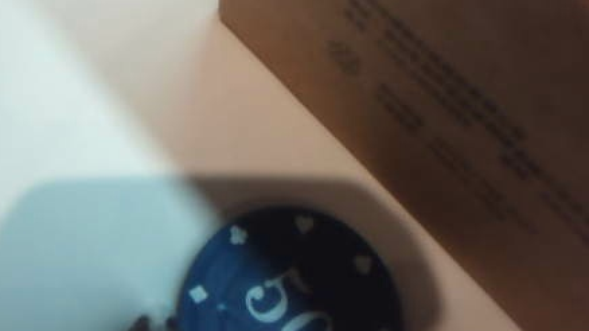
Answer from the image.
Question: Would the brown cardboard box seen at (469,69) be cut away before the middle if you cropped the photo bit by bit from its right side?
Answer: yes

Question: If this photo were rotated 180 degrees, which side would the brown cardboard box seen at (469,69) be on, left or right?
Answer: left

